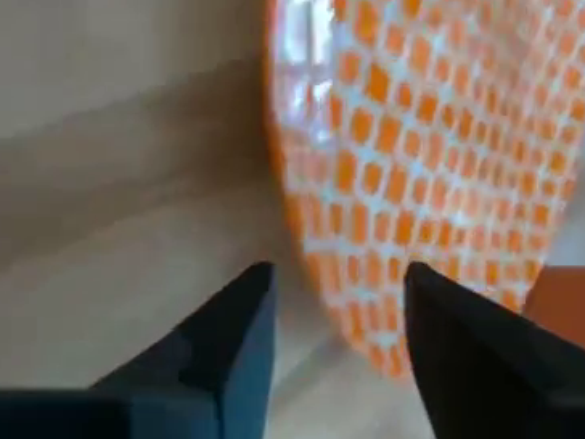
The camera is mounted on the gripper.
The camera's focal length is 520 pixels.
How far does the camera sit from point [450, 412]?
8.3 centimetres
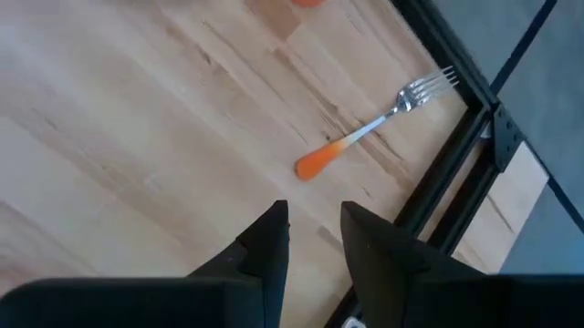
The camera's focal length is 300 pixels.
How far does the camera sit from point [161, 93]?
23.4 centimetres
